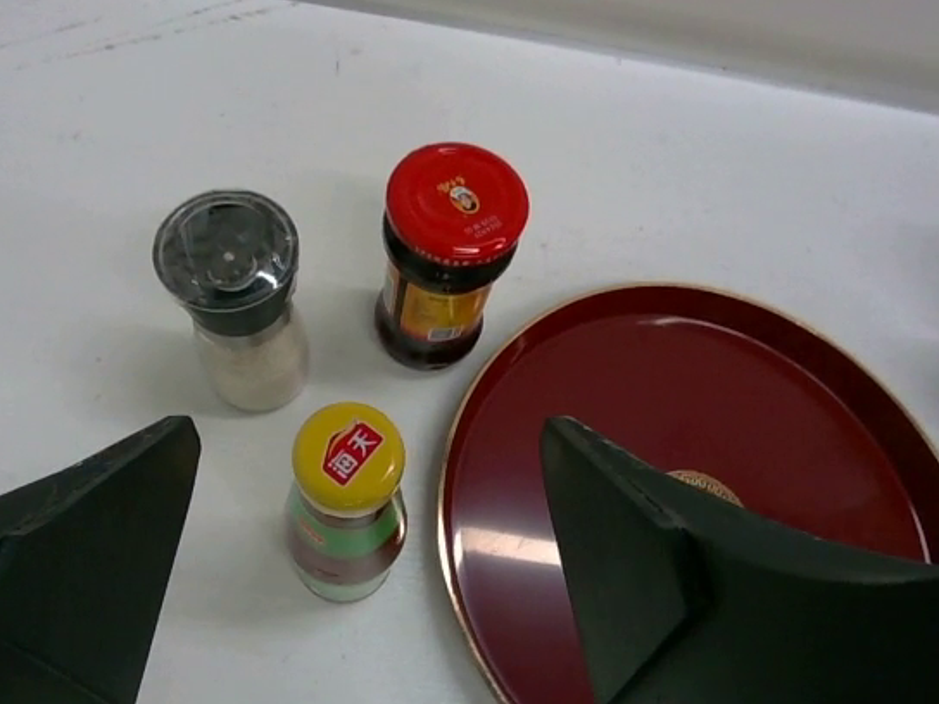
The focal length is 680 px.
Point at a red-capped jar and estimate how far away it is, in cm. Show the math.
Position in the image: (456, 201)
Endpoints: (387, 251), (508, 262)
Apparent span = sqrt((508 - 387)^2 + (262 - 251)^2) = 121 px
Physical span: about 5.6 cm
Depth = focal length * physical span / apparent span = 680 * 5.6 / 121 = 31.5 cm
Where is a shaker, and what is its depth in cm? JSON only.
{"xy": [225, 254], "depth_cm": 28.8}
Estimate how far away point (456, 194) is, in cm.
30.7
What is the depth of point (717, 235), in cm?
47.5
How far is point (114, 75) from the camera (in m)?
0.50
